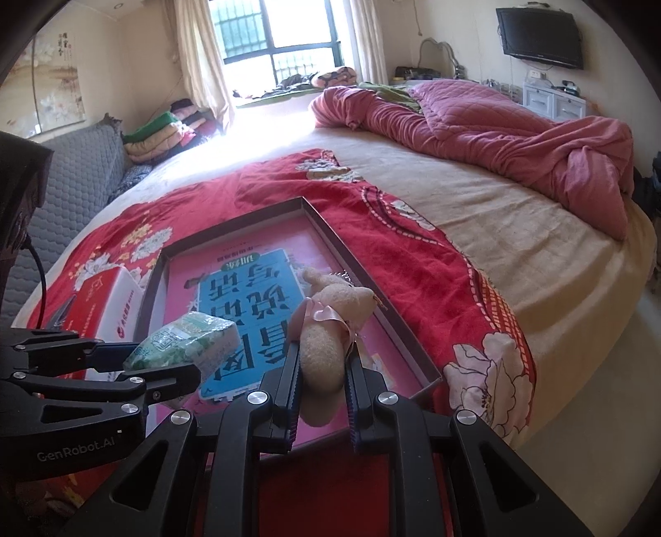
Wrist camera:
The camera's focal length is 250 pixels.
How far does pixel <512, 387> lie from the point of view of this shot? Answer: 14.2cm
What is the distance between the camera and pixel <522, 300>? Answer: 19.6cm
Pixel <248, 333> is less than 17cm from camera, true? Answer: No
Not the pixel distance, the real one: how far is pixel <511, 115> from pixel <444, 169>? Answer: 30.9cm
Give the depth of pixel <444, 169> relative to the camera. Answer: 45.8cm
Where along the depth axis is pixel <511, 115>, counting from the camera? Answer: 42.0cm
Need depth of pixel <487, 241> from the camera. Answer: 26.6cm
